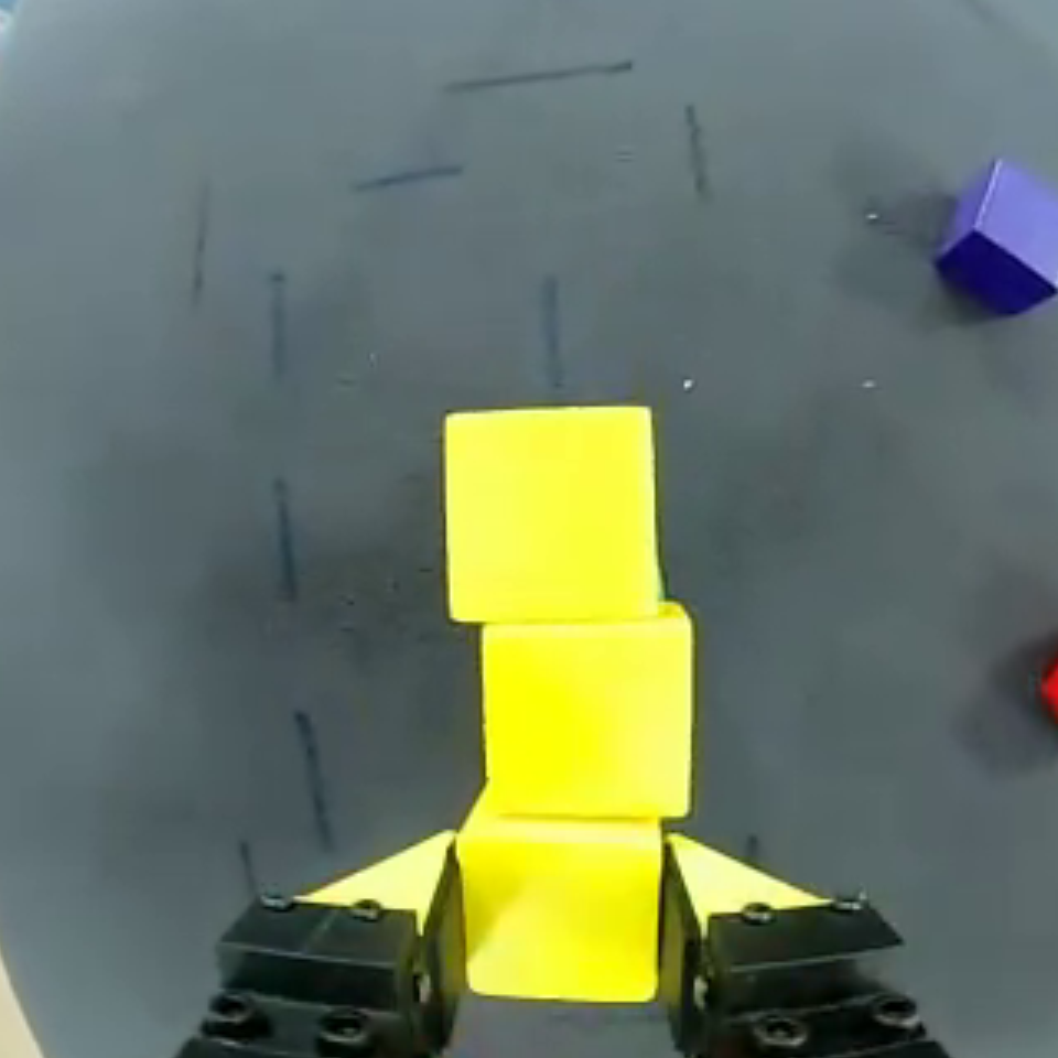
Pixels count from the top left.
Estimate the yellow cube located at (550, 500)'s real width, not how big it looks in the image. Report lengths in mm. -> 28 millimetres
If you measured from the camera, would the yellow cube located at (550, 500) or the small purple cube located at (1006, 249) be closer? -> The yellow cube
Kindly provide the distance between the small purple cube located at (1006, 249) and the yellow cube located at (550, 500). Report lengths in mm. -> 147 millimetres
